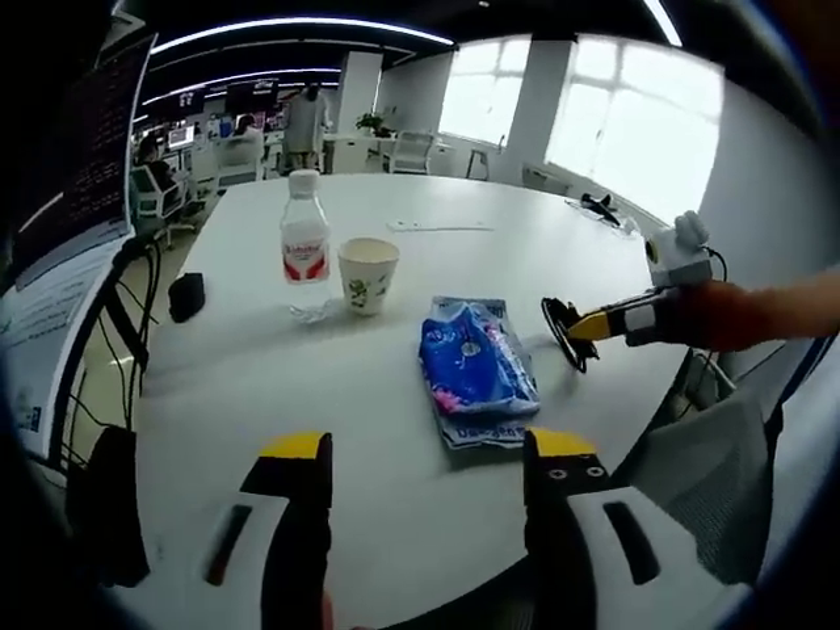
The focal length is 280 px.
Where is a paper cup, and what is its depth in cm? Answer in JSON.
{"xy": [374, 265], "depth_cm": 29.6}
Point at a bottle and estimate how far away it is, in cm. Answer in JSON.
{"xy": [305, 229], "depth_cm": 24.5}
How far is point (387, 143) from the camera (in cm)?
286.9
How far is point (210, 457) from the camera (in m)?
0.162
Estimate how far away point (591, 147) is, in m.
2.077
